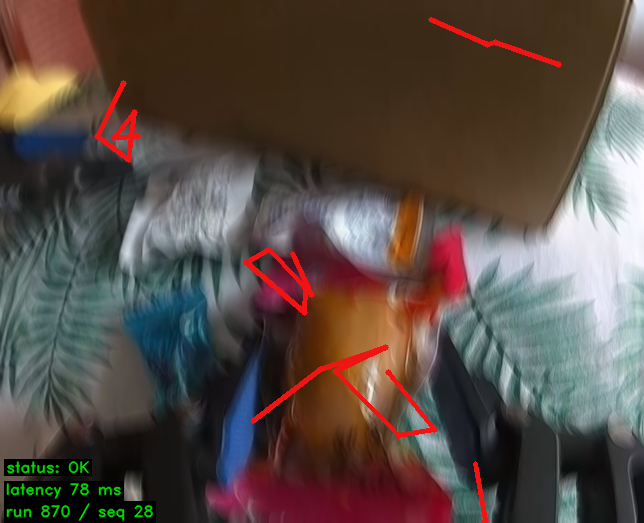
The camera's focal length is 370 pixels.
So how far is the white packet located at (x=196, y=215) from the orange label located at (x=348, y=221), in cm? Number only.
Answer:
6.4
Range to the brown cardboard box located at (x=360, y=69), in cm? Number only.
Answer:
13.1
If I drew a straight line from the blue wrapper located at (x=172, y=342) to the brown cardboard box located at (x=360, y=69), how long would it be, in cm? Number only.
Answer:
12.3
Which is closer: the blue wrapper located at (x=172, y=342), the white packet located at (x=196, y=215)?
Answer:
blue wrapper
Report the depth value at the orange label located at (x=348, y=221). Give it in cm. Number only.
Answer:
14.3
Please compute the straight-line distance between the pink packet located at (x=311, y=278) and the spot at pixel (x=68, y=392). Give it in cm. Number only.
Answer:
11.5
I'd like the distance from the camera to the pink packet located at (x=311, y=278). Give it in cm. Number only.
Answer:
13.5
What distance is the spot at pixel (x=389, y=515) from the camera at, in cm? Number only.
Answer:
7.5
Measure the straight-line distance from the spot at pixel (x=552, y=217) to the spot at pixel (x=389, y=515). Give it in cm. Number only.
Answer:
13.2
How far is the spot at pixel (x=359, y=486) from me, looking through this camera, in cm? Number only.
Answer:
8.0
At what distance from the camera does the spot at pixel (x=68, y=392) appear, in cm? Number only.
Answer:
12.3
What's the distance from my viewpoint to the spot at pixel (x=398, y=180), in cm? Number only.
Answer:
16.9
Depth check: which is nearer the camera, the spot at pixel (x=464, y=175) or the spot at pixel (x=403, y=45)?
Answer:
spot at pixel (x=403, y=45)
